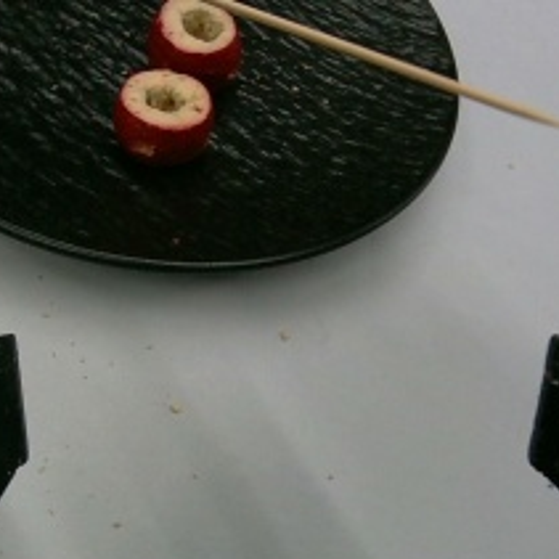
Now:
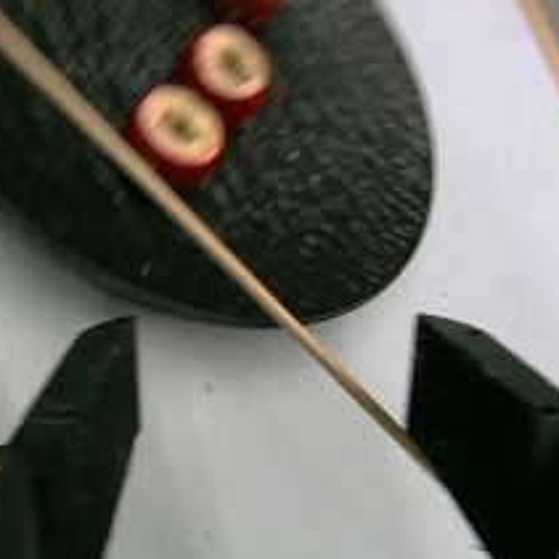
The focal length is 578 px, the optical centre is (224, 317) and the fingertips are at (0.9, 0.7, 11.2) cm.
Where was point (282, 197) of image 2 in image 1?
[295, 132]
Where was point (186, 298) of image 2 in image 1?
[223, 255]
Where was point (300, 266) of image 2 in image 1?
[335, 187]
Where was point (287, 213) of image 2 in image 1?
[306, 143]
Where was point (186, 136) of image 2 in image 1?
[175, 109]
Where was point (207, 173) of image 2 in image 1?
[210, 134]
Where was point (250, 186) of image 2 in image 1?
[260, 132]
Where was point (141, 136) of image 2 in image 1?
[133, 124]
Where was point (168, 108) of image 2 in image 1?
[148, 91]
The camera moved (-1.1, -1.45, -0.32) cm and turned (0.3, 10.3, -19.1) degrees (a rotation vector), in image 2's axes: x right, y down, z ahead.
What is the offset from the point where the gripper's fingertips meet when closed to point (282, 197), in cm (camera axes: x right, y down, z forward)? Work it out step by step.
In image 1: (295, 132)
Lens distortion: small
Without the rotation = (295, 132) rotated by (-0.3, -10.3, 19.1) degrees = (248, 154)
Parallax in y = 154 - 197 = -43 px
Pixels from centre = 154 - 317 = -163 px
Depth = (focal length · move down - pixels from centre · move ahead) / parallax = (578 · (-1.45) - (-163) · (-0.32)) / (-43) = (-838.1 - 52.16) / (-43) = -890.26 / (-43) = 20.7 cm
Right of the camera = (x - centre x) · depth / focal length = (282 - 224) · 20.7 / 578 = 2.1 cm
Down from the camera = (y - centre y) · depth / focal length = (197 - 317) · 20.7 / 578 = -4.3 cm
Offset = (right, down, depth) - fingertips = (2.1, -4.3, 20.7) - (0.9, 0.7, 11.2) = (1.2, -5.0, 9.5) cm
Between the fingers? no
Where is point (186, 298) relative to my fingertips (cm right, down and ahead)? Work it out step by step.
In image 1: (223, 255)
Lens distortion: small
Without the rotation = (223, 255) rotated by (-0.3, -10.3, 19.1) degrees = (140, 243)
Parallax in y = 243 - 298 = -55 px
Pixels from centre = 243 - 317 = -74 px
Depth = (focal length · move down - pixels from centre · move ahead) / parallax = (578 · (-1.45) - (-74) · (-0.32)) / (-55) = (-838.1 - 23.68) / (-55) = -861.78 / (-55) = 15.7 cm
Right of the camera = (x - centre x) · depth / focal length = (186 - 224) · 15.7 / 578 = -1.0 cm
Down from the camera = (y - centre y) · depth / focal length = (298 - 317) · 15.7 / 578 = -0.5 cm
Offset = (right, down, depth) - fingertips = (-1.0, -0.5, 15.7) - (0.9, 0.7, 11.2) = (-1.9, -1.2, 4.5) cm
Between the fingers? no
